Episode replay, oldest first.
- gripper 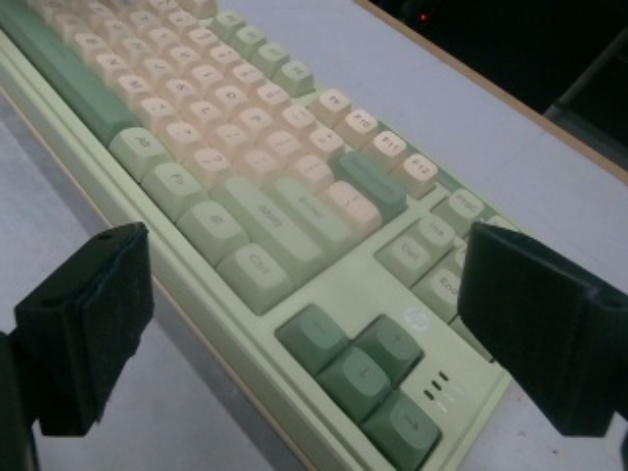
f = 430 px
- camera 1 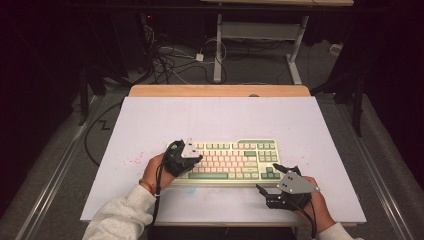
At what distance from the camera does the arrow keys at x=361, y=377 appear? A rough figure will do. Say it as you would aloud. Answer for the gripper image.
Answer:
Five inches
